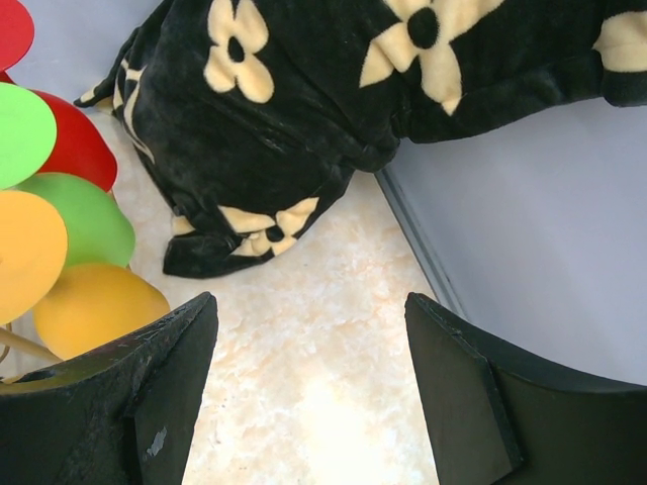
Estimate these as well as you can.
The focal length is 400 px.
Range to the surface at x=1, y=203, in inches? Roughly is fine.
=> roughly 8 inches
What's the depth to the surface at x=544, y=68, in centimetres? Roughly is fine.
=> roughly 33 centimetres
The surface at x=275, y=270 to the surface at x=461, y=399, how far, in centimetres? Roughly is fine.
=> roughly 49 centimetres
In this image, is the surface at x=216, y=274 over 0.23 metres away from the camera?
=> yes
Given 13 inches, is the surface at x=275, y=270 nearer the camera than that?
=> no
